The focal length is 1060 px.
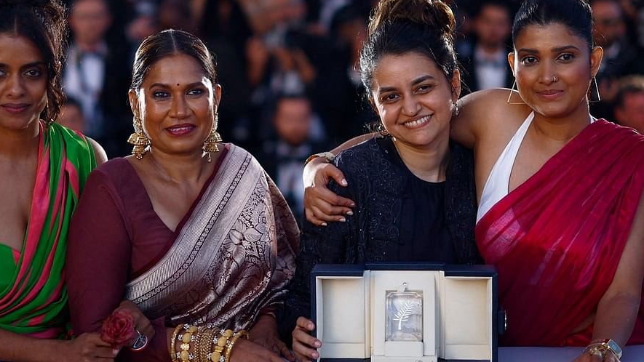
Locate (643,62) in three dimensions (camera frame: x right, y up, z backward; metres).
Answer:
(1.67, 0.62, -5.54)

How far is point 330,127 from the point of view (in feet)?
18.7

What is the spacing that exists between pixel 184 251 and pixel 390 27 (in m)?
0.79

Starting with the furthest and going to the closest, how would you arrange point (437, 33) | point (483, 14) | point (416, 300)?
point (483, 14), point (437, 33), point (416, 300)

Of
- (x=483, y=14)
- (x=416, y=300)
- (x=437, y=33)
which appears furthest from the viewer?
(x=483, y=14)

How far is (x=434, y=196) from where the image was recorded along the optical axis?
9.27 feet

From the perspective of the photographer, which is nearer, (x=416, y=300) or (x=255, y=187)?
(x=416, y=300)

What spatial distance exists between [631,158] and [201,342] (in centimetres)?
121

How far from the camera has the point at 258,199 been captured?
2.90m

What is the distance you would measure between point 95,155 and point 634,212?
1474 mm

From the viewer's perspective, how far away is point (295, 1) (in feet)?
19.4

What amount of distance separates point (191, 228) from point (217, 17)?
11.3ft

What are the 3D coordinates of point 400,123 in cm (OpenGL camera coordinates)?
(20, 15, -272)

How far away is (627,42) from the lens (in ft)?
18.5

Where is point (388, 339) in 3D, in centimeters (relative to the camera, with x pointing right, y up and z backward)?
(15, -35, -237)

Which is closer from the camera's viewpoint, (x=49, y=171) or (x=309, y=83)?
(x=49, y=171)

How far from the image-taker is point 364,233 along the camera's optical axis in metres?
2.76

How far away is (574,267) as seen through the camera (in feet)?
8.99

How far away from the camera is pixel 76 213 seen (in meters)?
2.65

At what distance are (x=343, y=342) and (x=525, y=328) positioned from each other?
627mm

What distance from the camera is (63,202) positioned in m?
2.82

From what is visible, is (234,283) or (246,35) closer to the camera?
(234,283)

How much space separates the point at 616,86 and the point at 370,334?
3.21 metres
